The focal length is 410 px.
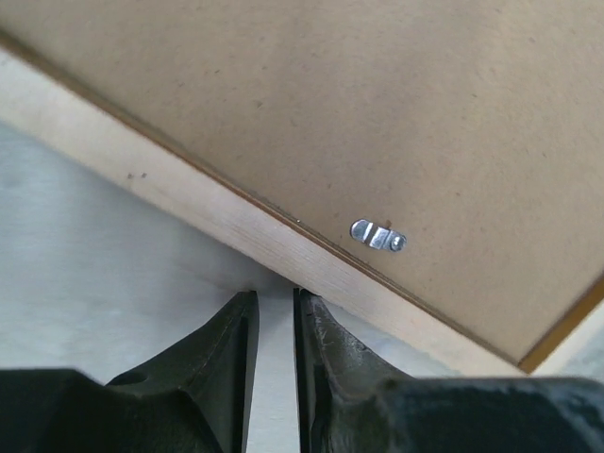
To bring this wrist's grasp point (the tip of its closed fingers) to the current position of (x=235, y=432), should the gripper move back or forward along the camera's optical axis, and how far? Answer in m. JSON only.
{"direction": "back", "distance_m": 0.050}

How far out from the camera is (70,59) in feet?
0.33

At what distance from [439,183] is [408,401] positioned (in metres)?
0.12

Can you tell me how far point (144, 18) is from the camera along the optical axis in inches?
4.03

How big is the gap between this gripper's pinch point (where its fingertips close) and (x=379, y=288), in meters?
0.04

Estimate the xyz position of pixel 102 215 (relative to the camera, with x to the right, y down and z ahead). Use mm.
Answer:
(-61, -3, 122)

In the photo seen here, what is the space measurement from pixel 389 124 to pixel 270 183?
0.142 feet

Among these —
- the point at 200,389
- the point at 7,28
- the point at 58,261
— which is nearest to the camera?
the point at 200,389

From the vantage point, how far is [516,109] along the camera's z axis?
14.3 cm

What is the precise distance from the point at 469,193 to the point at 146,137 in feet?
0.37

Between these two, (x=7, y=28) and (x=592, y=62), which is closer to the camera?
(x=7, y=28)

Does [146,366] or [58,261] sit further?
[58,261]

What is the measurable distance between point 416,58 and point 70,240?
120 mm

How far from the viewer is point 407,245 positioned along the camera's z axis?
15.4cm

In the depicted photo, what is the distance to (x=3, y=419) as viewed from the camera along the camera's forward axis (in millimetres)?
30

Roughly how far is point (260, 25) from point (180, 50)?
0.074 ft

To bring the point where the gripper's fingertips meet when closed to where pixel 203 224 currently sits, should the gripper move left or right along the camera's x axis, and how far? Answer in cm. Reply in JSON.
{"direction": "left", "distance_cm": 2.1}

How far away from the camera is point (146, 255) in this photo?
13.1 cm

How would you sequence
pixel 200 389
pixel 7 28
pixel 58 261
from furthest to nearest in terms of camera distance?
pixel 58 261, pixel 7 28, pixel 200 389

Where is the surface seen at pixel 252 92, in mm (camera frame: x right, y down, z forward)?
(-14, -38, 116)

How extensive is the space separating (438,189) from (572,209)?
0.221 feet

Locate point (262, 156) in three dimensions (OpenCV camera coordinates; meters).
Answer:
(-0.012, -0.022, 0.125)

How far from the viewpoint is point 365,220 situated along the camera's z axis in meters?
0.14

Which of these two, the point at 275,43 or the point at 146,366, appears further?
the point at 275,43

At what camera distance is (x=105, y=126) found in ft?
0.35

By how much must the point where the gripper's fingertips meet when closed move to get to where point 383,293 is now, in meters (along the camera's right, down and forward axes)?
(0.040, -0.001, 0.005)

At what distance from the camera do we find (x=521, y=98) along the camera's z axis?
142 mm
